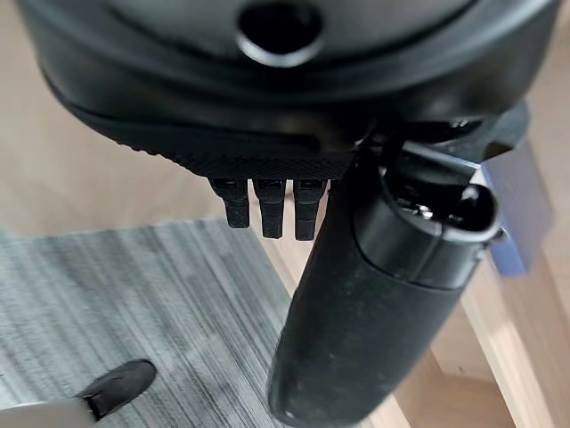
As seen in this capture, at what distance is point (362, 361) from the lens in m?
0.07

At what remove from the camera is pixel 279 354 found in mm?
81

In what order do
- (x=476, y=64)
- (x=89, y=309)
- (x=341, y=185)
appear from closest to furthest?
(x=476, y=64) → (x=341, y=185) → (x=89, y=309)

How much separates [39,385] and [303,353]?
61.1 cm

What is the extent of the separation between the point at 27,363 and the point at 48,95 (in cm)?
51.3

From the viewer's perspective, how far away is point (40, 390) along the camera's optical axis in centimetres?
43.9

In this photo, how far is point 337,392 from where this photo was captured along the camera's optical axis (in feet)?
0.24

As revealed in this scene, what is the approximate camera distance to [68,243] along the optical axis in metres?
0.51

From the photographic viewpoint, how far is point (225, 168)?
0.09 meters

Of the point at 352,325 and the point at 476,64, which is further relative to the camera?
the point at 352,325

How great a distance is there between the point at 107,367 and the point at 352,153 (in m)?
0.62

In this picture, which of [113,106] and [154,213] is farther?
[154,213]

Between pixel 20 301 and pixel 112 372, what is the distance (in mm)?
198

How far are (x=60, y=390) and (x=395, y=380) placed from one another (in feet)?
2.04

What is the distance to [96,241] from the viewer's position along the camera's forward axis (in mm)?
536

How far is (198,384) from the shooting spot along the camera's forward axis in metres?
0.56

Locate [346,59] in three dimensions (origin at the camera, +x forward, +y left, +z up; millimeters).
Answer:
(42, -8, 26)

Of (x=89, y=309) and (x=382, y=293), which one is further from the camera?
(x=89, y=309)

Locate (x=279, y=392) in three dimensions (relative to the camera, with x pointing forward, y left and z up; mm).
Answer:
(82, 5, -51)

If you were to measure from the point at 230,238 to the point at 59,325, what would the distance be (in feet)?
1.16

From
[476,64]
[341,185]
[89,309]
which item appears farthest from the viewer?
[89,309]

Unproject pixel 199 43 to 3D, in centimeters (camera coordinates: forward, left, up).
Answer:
(4.1, 1.5, 2.7)

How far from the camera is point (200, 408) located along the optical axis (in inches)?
21.86
